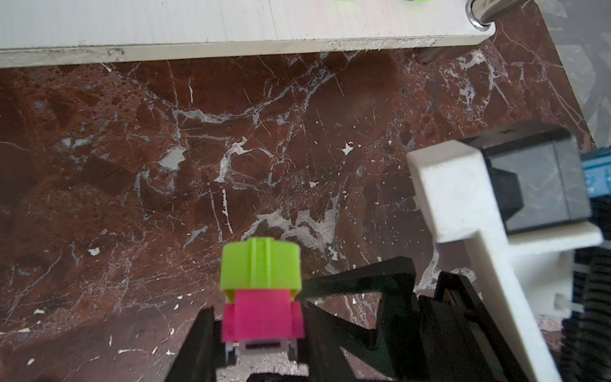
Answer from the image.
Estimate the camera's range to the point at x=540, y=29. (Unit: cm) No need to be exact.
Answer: 46 centimeters
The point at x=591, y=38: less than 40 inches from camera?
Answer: yes
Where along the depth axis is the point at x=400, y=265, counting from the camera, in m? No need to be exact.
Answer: 0.18 meters
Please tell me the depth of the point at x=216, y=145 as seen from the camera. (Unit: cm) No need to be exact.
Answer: 23 centimeters
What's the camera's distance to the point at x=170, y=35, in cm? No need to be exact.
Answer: 16 centimeters
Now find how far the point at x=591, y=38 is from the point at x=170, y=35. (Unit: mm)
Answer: 608 millimeters
